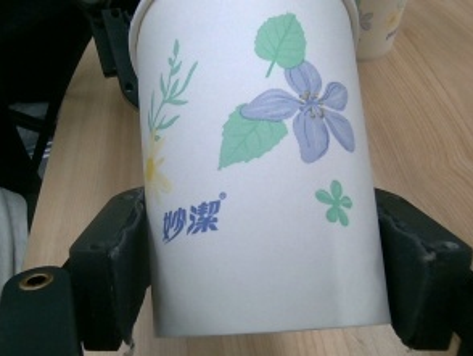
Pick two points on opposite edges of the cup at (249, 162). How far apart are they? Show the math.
Real span ≈ 5.4 cm
Edge pixels: (145, 172), (368, 152)
Apparent span = √((368 - 145)² + (172 - 152)²) = 224 px
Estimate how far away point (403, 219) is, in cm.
7.9
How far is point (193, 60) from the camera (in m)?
0.08
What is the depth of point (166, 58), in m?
0.08
